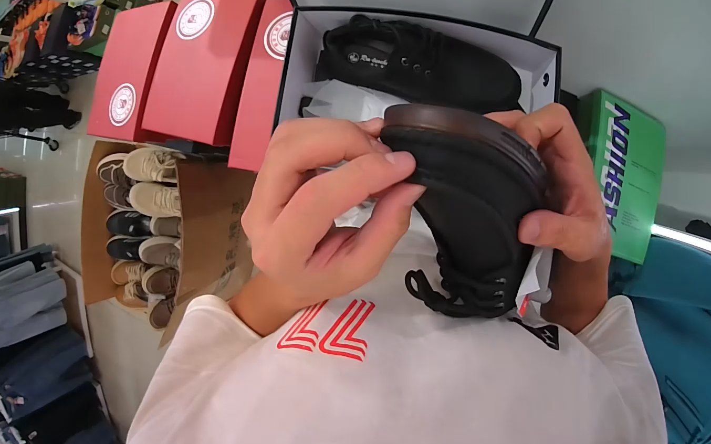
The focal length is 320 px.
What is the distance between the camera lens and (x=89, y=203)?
2.844 ft

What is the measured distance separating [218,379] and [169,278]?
3.056 ft

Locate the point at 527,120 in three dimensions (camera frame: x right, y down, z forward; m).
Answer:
(0.105, -0.062, 0.169)

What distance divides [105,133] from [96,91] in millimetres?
127

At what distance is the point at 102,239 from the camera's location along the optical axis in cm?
95.8

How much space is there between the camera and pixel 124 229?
0.953 metres

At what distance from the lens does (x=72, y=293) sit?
1.962 m

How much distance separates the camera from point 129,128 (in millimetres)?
543

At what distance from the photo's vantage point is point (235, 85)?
0.504 metres

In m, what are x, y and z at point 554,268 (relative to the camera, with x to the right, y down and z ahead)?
(0.209, 0.046, 0.289)

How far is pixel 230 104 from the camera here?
51.1 cm

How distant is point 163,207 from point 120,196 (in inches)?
8.57

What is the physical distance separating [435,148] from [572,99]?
73.4cm

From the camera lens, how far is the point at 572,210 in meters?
0.185

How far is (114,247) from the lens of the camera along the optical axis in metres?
1.028

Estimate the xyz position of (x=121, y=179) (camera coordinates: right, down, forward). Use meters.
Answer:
(-0.789, -0.153, 0.879)
